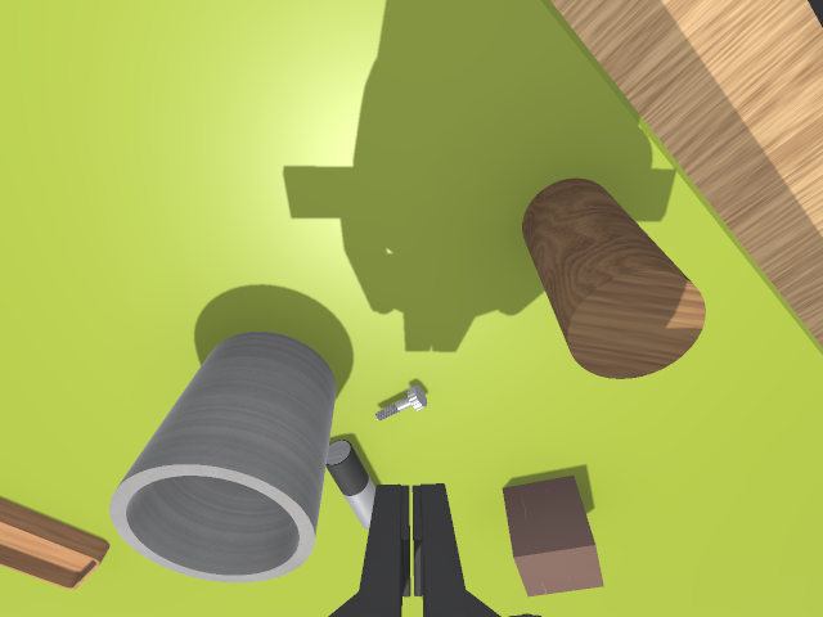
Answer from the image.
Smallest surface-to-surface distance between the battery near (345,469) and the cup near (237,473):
12 mm
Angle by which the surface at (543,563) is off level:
0 deg
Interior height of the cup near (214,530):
63 mm
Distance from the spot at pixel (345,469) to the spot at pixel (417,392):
50 mm
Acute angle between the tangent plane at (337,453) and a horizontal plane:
90 deg
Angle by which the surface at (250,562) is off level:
88 deg
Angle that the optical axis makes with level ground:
57 deg
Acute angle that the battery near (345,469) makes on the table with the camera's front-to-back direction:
19 deg
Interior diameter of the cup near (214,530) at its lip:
52 mm
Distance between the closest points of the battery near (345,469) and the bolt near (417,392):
21 mm
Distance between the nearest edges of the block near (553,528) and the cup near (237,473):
93 mm
